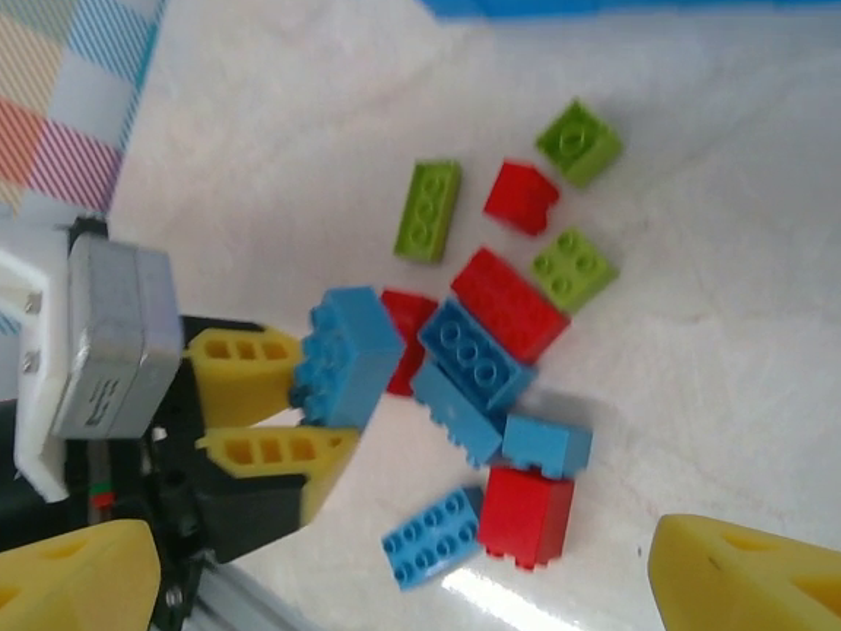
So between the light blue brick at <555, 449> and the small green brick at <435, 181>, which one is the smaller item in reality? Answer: The light blue brick.
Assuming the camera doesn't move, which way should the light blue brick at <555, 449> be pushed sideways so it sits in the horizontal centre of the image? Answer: Left.
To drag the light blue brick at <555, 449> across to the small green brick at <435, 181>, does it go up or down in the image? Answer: Up.
